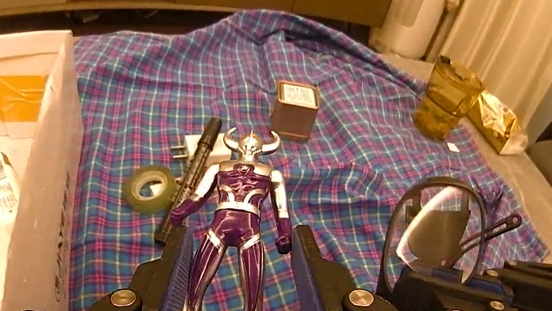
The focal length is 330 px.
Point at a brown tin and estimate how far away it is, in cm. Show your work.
Pixel: (293, 110)
Edge pixels: (289, 139), (299, 83)
Size in pixels = sqrt((299 - 289)^2 + (139 - 83)^2) = 57 px
Real size: about 6.6 cm
Distance from the camera = focal length * real size / size in pixels = 330 * 6.6 / 57 = 38.2 cm
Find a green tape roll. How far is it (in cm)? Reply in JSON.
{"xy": [149, 189], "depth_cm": 30.1}
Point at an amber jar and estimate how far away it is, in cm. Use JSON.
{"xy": [442, 107], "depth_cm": 42.3}
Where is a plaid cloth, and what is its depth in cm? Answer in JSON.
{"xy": [351, 169], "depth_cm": 32.1}
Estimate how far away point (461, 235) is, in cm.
13.0
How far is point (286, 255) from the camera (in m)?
0.264
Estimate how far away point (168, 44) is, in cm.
43.7
